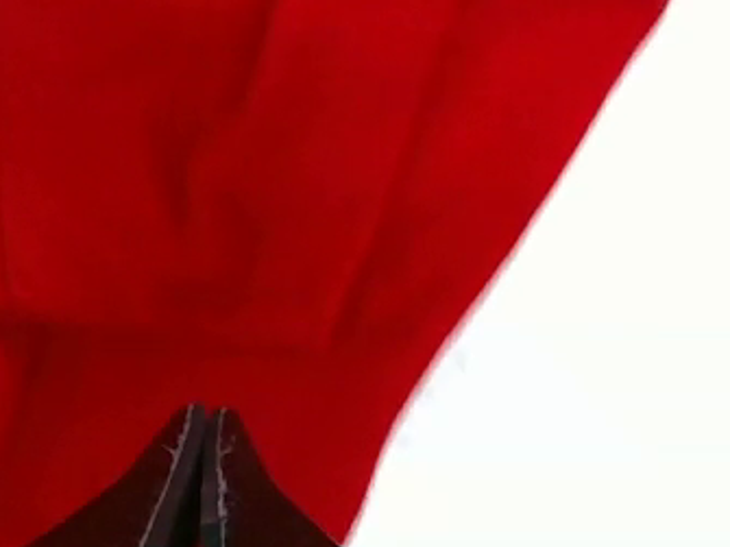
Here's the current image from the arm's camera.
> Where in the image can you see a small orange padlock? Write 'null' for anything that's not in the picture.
null
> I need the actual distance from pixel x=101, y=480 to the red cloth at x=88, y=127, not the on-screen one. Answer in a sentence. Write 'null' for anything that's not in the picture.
The estimated distance from the red cloth at x=88, y=127 to pixel x=101, y=480 is 8.8 centimeters.
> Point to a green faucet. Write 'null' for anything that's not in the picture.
null
